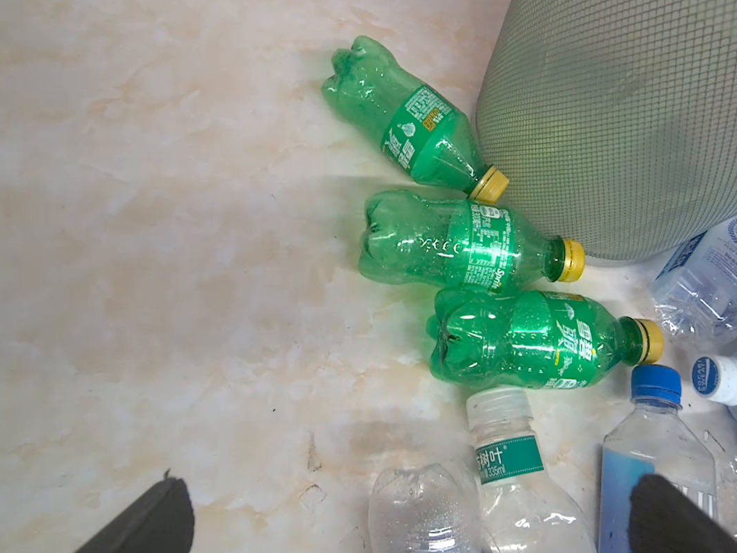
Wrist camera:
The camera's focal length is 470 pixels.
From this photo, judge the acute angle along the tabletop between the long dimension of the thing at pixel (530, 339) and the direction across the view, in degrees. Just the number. 1
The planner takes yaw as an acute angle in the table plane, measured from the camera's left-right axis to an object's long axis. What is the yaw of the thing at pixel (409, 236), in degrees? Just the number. 6
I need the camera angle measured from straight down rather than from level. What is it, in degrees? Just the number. 22
